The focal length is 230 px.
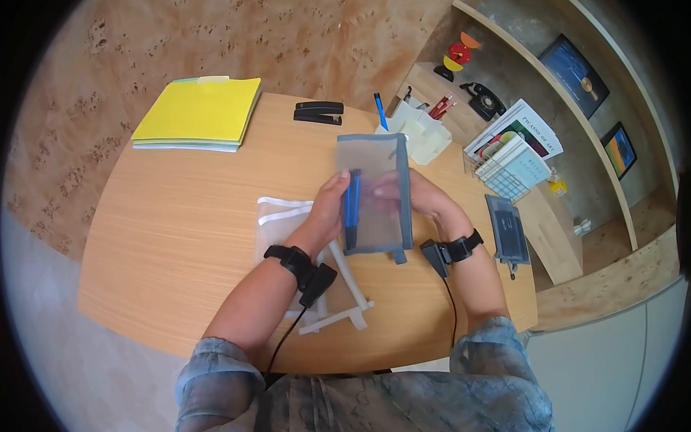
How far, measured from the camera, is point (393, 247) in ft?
1.237

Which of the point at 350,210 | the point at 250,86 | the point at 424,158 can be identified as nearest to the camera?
the point at 350,210

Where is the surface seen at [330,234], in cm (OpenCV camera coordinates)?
(-2.4, 2.9, 35.8)

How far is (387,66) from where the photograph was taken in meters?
1.016

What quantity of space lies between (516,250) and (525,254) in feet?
0.182

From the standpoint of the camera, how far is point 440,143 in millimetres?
536

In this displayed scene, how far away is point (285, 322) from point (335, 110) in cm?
46.2

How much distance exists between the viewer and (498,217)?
0.569m

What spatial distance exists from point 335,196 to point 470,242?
23.2cm

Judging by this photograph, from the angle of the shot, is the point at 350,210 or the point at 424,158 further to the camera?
the point at 424,158

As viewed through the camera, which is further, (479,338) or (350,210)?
(350,210)

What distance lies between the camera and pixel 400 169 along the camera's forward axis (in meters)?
0.352

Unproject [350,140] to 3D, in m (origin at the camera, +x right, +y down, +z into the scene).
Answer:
(0.009, -0.131, 0.377)

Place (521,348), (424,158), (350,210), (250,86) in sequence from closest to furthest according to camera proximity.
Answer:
(521,348) → (350,210) → (250,86) → (424,158)

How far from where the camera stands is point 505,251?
51.8 centimetres

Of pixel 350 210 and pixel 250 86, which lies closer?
pixel 350 210

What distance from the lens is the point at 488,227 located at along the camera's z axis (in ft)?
1.823

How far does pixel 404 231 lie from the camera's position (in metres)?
0.365

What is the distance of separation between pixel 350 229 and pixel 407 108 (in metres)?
0.321

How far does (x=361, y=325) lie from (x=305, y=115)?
47.0 centimetres

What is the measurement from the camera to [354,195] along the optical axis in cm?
38.8

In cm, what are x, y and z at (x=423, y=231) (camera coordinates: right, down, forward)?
(15.9, 3.1, 44.6)

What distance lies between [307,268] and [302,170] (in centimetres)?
24.2
